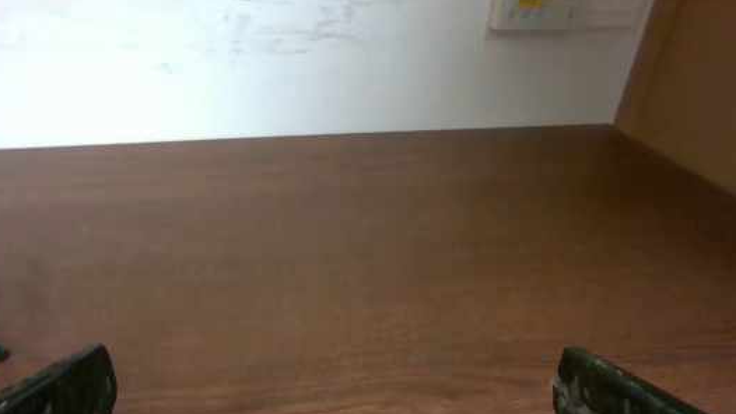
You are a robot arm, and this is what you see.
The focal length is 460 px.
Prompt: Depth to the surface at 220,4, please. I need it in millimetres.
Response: About 523 mm from the camera.

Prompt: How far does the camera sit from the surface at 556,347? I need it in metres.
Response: I'd say 0.34 m.

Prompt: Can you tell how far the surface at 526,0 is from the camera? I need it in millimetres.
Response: I'd say 608 mm.

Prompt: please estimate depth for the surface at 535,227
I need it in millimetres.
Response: 477 mm.

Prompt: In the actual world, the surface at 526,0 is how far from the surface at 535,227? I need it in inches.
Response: approx 13 in

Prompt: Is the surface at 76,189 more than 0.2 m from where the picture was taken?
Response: yes

